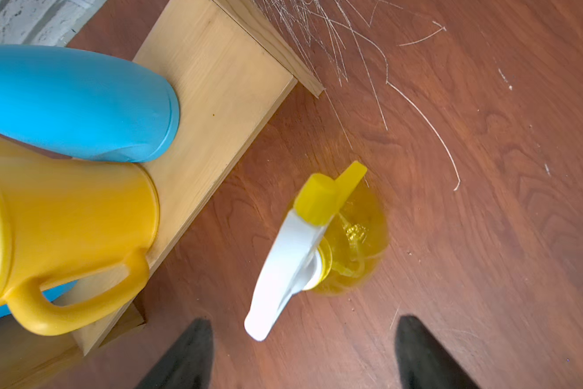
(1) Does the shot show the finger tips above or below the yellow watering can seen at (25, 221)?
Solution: below
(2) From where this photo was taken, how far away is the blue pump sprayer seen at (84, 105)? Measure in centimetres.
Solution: 20.2 centimetres
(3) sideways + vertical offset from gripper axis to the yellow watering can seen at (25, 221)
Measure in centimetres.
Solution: 17.5 centimetres to the left, 2.3 centimetres down
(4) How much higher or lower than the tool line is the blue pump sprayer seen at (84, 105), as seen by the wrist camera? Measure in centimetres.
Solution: 3.2 centimetres up
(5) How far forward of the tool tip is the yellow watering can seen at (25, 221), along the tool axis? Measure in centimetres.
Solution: 8.6 centimetres
